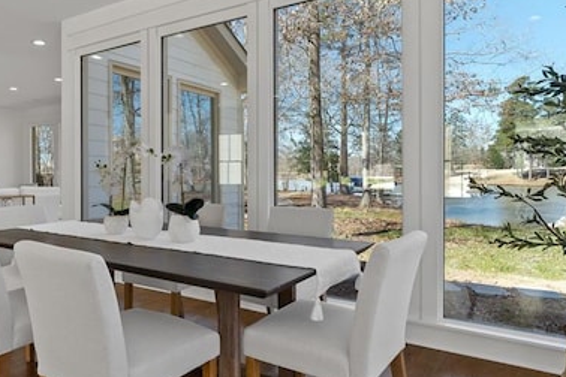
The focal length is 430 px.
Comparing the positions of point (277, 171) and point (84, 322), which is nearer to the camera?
point (84, 322)

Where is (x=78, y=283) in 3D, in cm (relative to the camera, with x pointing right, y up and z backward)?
(-66, -31, -135)

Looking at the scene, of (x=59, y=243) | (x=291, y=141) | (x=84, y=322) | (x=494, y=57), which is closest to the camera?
(x=84, y=322)

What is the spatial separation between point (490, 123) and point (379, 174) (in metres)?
0.77

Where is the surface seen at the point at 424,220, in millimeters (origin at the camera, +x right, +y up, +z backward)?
(921, -210, -2984)

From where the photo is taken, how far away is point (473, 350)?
2.85 metres

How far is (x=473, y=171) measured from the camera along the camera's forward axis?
9.57ft

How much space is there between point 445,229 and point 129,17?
3545mm

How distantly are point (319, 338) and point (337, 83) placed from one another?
86.2 inches

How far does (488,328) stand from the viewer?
2.88 metres

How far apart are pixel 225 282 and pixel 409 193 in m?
1.80

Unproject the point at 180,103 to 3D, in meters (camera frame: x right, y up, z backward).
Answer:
(-1.02, 0.84, -4.20)

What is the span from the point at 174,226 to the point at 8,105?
33.3 feet

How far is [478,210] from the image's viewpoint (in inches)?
116

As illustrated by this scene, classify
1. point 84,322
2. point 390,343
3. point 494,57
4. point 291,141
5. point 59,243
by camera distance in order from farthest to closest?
point 291,141 > point 494,57 > point 59,243 > point 390,343 > point 84,322

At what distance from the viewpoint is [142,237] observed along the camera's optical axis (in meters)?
2.47

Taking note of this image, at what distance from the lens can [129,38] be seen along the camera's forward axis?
170 inches

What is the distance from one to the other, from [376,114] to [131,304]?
2235 millimetres

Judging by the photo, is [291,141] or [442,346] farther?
[291,141]

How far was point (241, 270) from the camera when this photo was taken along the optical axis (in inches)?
71.1

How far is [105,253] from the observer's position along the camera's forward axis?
2.08m

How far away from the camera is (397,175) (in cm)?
314

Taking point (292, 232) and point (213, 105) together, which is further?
point (213, 105)
